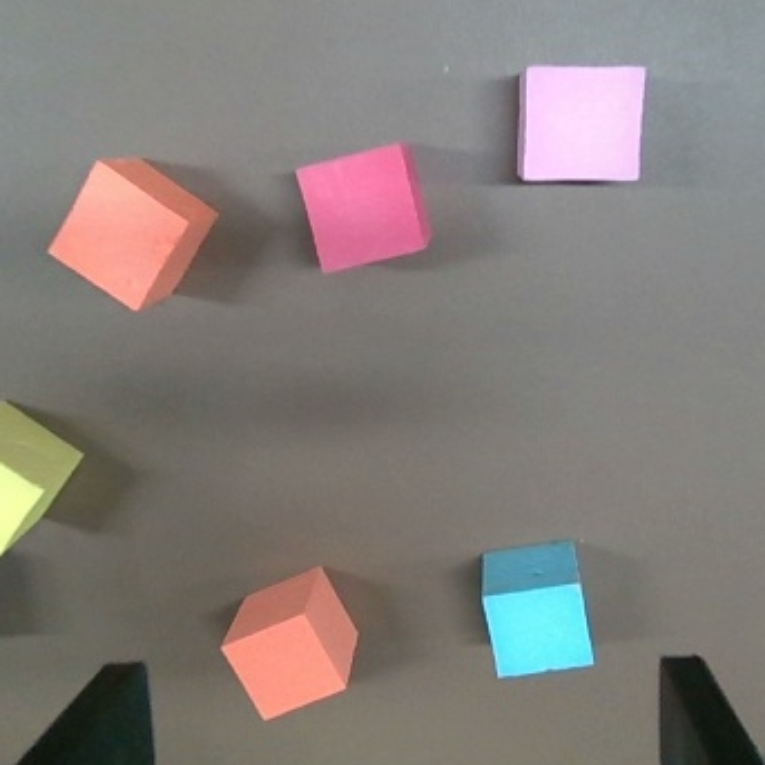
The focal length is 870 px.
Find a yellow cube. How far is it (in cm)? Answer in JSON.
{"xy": [1, 469], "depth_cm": 51.4}
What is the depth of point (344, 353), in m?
0.55
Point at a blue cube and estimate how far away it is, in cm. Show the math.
Pixel: (536, 614)
Edges: (525, 548), (545, 669)
Apparent size = sqrt((545 - 525)**2 + (669 - 548)**2) = 123 px
True size ~ 7.6 cm
Distance from the camera = focal length * true size / apparent size = 870 * 7.6 / 123 = 53.8 cm
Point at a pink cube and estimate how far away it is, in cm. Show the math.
Pixel: (362, 197)
Edges: (311, 221), (421, 194)
Apparent size = sqrt((421 - 311)**2 + (221 - 194)**2) = 113 px
True size ~ 6.2 cm
Distance from the camera = focal length * true size / apparent size = 870 * 6.2 / 113 = 47.7 cm
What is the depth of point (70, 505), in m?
0.58
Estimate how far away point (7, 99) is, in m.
0.52
